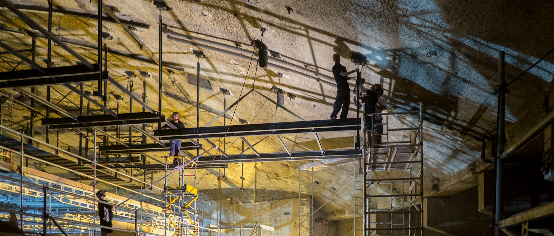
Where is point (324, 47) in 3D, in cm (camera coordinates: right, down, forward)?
(85, -127, 747)

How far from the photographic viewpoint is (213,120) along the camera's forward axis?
26.4ft

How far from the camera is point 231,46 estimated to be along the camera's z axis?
28.2 feet

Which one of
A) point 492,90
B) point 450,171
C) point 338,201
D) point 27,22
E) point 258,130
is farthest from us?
point 338,201

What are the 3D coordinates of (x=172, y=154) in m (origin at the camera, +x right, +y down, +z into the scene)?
(-2.62, 0.92, 10.31)

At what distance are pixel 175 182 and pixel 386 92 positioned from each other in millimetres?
14882

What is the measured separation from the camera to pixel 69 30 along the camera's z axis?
9.99 m

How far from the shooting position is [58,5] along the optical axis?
29.0 ft

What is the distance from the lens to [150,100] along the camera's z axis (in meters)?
13.6

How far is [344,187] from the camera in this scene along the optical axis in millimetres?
13164

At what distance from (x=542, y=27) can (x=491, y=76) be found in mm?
1347

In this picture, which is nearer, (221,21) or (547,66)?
(547,66)

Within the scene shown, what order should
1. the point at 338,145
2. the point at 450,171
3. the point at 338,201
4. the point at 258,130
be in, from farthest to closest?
the point at 338,201, the point at 338,145, the point at 450,171, the point at 258,130

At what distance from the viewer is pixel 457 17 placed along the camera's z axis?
5680 millimetres

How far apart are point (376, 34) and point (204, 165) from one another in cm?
829

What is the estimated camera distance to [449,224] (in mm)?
10945

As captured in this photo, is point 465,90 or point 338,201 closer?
point 465,90

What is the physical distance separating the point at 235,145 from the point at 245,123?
111 inches

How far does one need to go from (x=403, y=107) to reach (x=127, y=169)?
1289 cm

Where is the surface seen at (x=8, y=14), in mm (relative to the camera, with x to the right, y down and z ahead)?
(-6340, -2439, 9734)

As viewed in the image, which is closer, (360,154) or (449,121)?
(449,121)

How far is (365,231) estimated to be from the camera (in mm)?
7594

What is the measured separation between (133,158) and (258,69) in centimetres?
726
